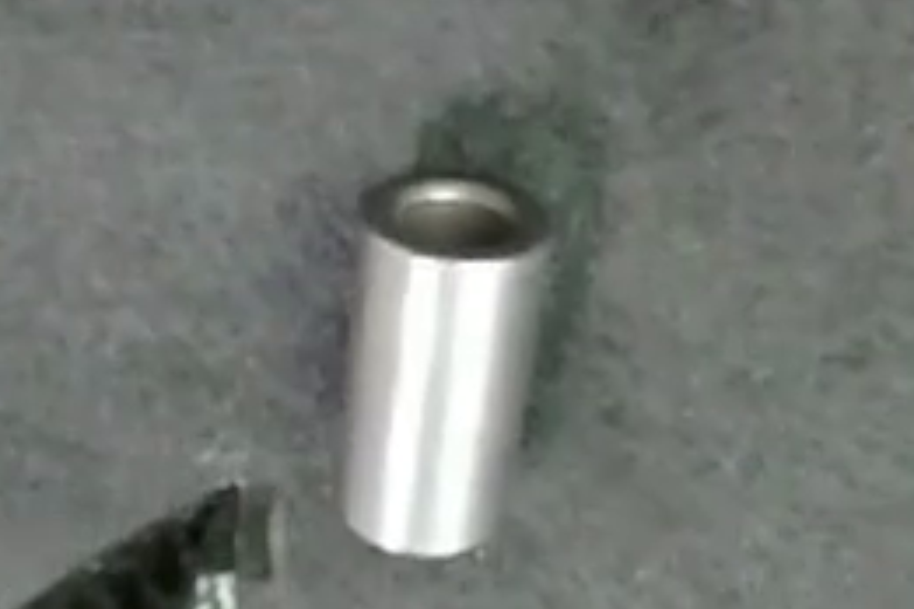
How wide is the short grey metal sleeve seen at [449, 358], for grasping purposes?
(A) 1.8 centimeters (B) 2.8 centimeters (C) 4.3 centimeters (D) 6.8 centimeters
(A) 1.8 centimeters

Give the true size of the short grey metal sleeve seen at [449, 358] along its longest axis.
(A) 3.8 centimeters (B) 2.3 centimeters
(A) 3.8 centimeters

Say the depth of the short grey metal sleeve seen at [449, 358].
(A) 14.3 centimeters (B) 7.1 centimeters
(A) 14.3 centimeters

